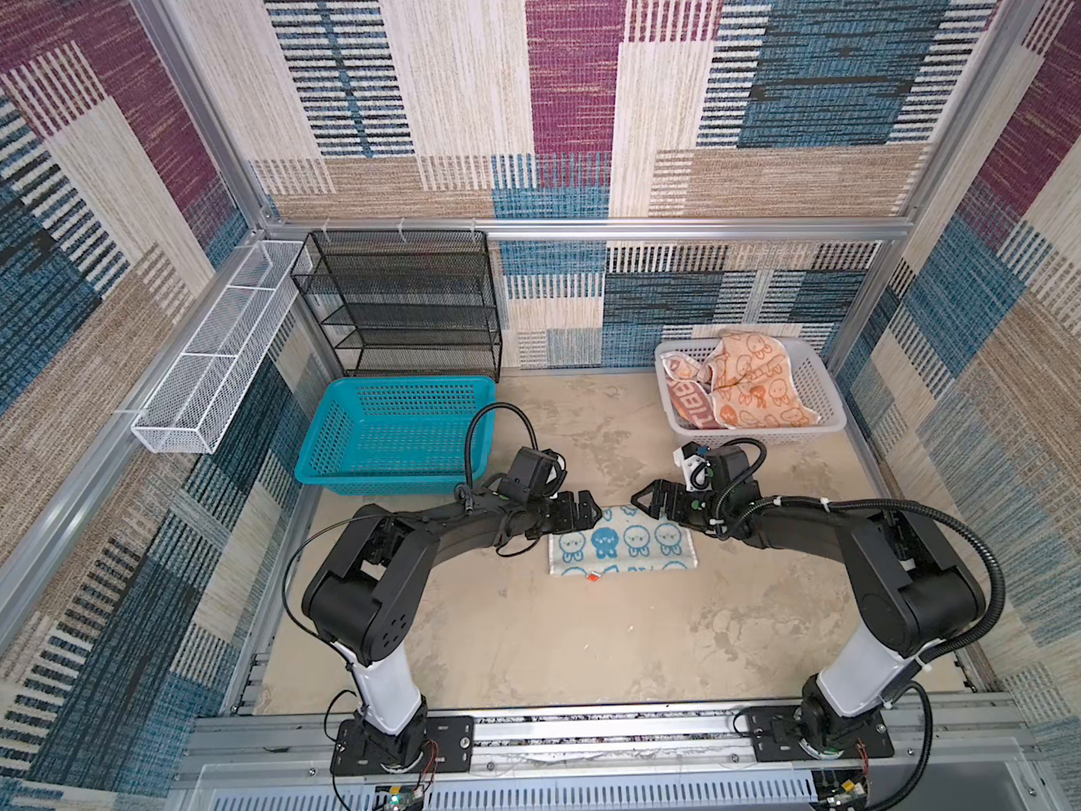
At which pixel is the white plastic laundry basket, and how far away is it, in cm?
(817, 364), 110.6 cm
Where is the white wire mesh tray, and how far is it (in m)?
(184, 413), 0.708 m
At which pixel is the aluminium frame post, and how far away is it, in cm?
(867, 330), 112.2 cm
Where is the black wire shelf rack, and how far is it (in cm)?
(390, 302), 111.3 cm
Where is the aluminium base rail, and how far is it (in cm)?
(659, 759), 74.0 cm
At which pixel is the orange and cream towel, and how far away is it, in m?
(755, 386), 1.140 m
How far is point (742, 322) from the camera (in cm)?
117.8
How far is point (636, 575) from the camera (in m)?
0.904
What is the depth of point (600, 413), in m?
1.149
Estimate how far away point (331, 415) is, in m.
1.050
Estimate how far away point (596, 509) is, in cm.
90.4
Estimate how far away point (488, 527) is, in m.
0.660
